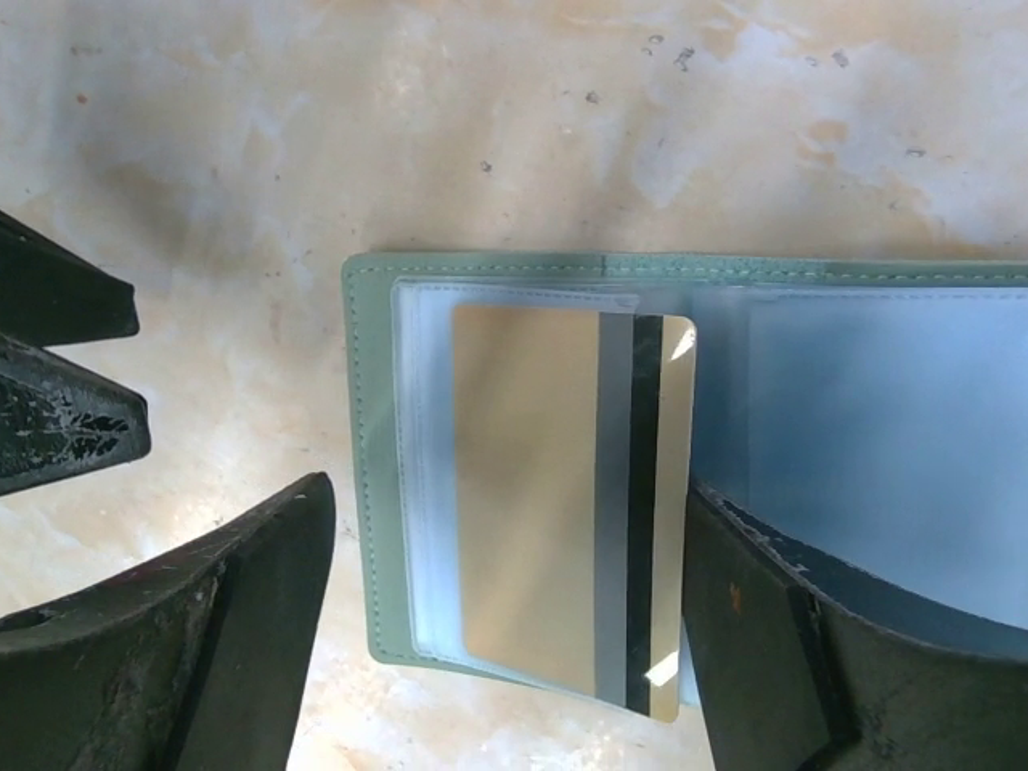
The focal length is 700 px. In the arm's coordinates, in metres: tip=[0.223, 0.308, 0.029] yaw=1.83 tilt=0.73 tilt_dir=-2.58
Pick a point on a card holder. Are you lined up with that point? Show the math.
Card holder: pixel (370, 466)
Spot straight below the gripper: (500, 485)
Offset right in the picture ≈ -0.037 m
Offset up in the picture ≈ -0.002 m
Picture right, in the arm's axes = (cos(yaw), sin(yaw)) = (cos(1.83), sin(1.83)) = (-0.256, 0.967)
Picture up, in the arm's axes = (-sin(yaw), cos(yaw)) = (-0.967, -0.256)
Move = offset right * picture right + offset up * picture up = -0.037 * (-0.256, 0.967) + (-0.002) * (-0.967, -0.256) = (0.011, -0.035) m
Target = tip + move = (0.223, 0.308) + (0.011, -0.035) = (0.234, 0.273) m
Distance to move = sqrt(0.011^2 + (-0.035)^2) = 0.037 m
Lined up (within 0.02 m)? 0.037 >= 0.02, so no
